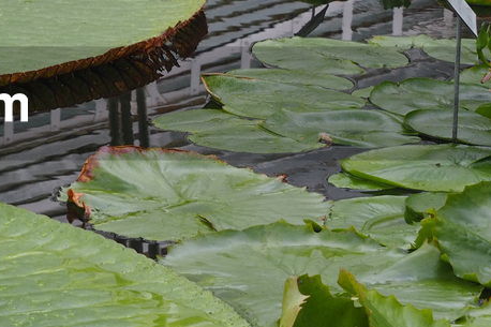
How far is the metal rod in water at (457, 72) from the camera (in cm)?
416.0
